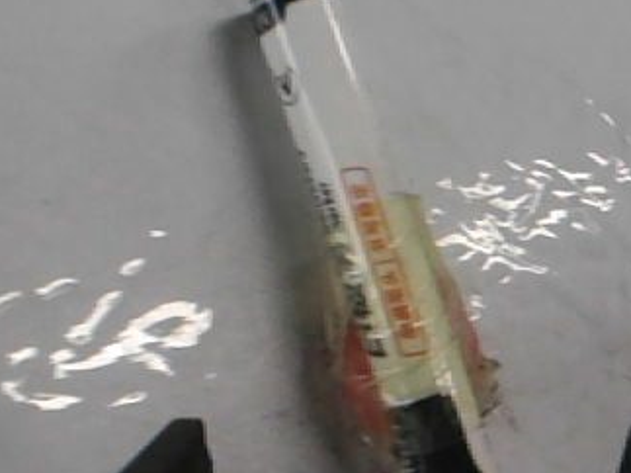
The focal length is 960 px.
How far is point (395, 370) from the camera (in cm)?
15.9
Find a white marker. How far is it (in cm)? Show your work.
Location: (374, 241)
Edges: (367, 354), (452, 325)
Span in pixels = √((452 − 367)² + (354 − 325)²) = 90 px
Actual span ≈ 1.6 cm
Depth = focal length × actual span ÷ span in pixels = 960 × 1.6 ÷ 90 = 17.1 cm
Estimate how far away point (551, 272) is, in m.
0.213
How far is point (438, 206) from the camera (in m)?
0.196
